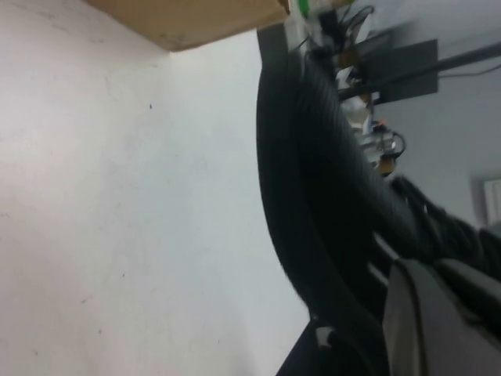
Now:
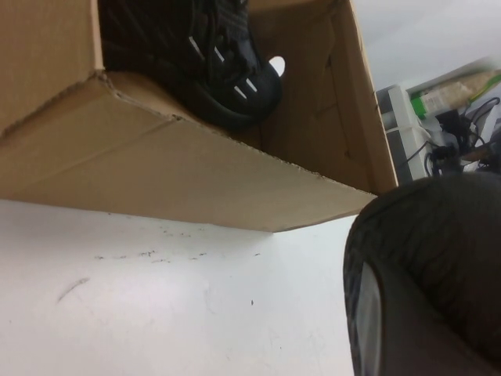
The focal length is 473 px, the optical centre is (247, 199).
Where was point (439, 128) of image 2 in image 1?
[319, 28]
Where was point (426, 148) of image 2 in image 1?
[306, 44]
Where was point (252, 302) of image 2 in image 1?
[151, 107]
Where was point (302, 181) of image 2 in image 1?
out of view
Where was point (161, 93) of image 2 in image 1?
out of view
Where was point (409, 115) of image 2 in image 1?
[293, 8]
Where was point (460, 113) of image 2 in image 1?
[339, 18]
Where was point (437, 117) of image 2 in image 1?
[319, 16]
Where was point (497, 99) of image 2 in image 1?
[371, 8]
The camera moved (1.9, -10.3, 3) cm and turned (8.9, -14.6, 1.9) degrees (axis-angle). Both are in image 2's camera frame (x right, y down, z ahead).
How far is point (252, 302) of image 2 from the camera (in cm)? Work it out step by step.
In image 1: (151, 107)
Lens distortion: small
Without the rotation = (151, 107) rotated by (-8.9, 14.6, -1.9) degrees = (272, 184)
Parallax in y = 184 - 302 = -118 px
Pixels from centre = 184 - 199 = -15 px
Depth = (focal length · move down - pixels from centre · move ahead) / parallax = (473 · (-10.3) - (-15) · 3) / (-118) = (-4871.9 - (-45)) / (-118) = -4826.9 / (-118) = 40.9 cm
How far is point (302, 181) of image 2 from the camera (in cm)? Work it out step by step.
In image 1: out of view, so can't triangulate
Estimated depth ≈ 28.9 cm
